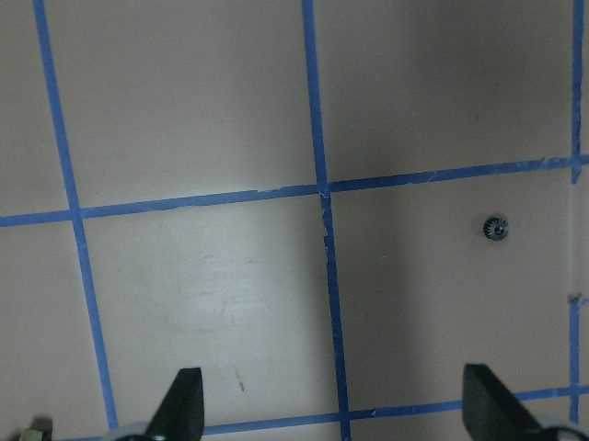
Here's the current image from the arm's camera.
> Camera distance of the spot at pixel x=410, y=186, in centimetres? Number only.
40.6
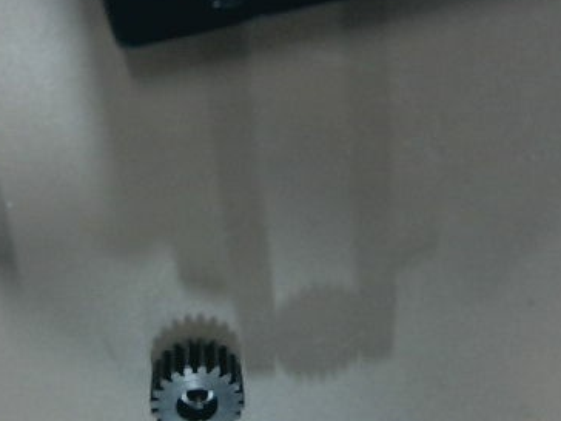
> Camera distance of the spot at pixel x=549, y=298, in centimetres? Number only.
17.0
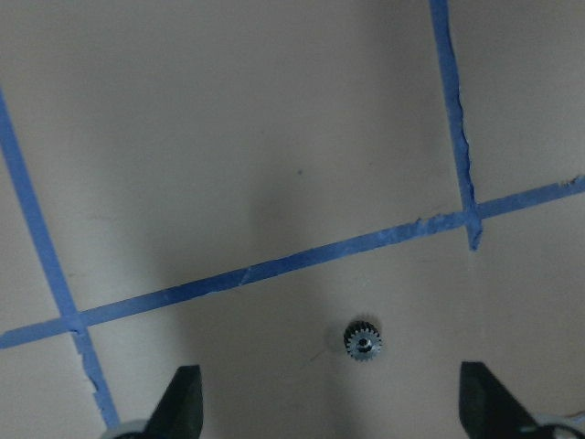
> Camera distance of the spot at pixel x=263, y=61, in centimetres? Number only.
21.4
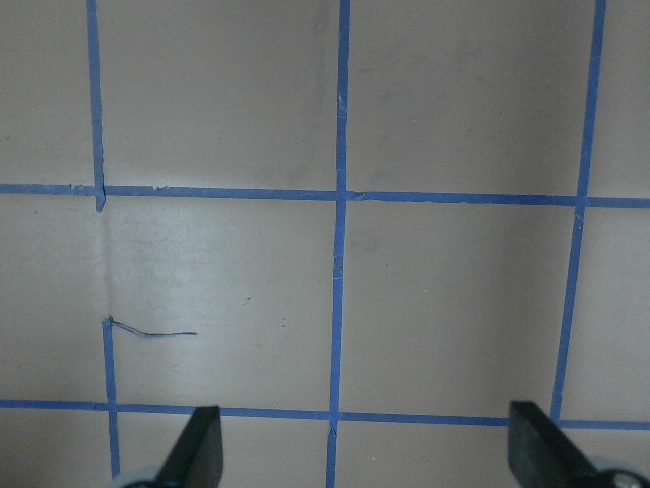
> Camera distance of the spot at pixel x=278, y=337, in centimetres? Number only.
50.0
